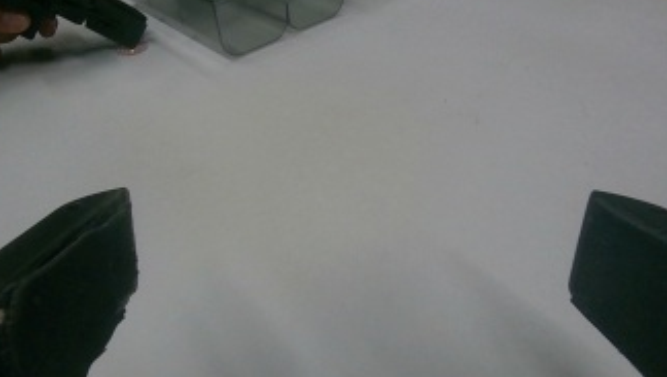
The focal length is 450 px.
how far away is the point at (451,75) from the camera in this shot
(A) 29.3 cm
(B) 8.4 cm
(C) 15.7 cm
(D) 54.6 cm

(A) 29.3 cm

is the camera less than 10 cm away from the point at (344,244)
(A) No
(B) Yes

(A) No

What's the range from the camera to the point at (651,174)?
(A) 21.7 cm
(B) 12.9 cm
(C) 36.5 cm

(A) 21.7 cm

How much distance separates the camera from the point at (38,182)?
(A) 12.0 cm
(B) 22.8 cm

(B) 22.8 cm

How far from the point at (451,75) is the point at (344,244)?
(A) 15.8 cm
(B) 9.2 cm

(A) 15.8 cm

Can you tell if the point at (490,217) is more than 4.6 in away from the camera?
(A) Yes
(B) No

(A) Yes

